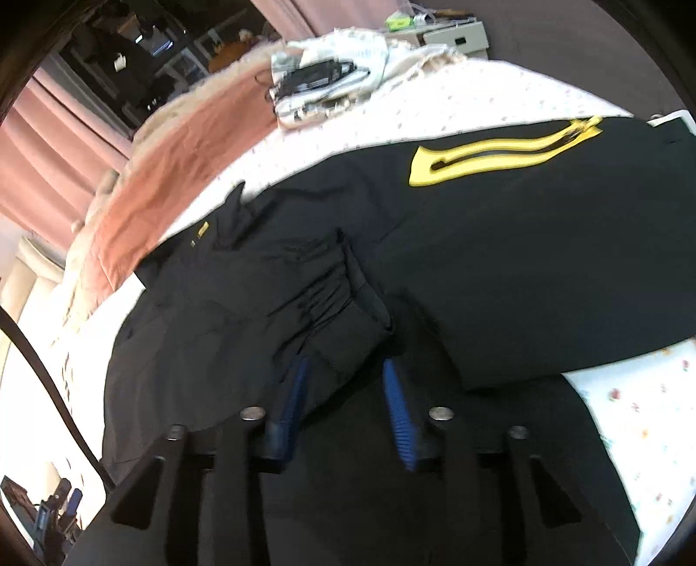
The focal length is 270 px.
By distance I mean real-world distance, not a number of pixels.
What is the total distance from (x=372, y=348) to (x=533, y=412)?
0.281 ft

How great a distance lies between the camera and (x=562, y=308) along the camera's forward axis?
0.306 ft

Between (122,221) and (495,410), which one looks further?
(122,221)

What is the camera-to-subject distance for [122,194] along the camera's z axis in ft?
1.47

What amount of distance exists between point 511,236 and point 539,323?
0.05 meters

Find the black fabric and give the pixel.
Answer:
(348, 314)

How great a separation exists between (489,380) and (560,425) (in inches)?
1.68

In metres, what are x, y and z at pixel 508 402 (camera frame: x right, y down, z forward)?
(0.070, 0.048, 0.095)

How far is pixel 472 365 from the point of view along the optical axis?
0.346ft

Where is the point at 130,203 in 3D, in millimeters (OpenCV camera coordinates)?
(-494, -202, 450)

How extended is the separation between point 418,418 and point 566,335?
7.8cm

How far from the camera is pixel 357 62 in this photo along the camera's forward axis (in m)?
0.33

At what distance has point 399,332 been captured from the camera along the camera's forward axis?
0.446ft

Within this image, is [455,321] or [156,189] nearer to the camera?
[455,321]

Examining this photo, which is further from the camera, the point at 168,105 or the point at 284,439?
the point at 168,105

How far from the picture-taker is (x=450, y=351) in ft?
0.38

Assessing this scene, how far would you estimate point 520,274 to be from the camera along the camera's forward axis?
112 mm

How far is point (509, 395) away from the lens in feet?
0.32
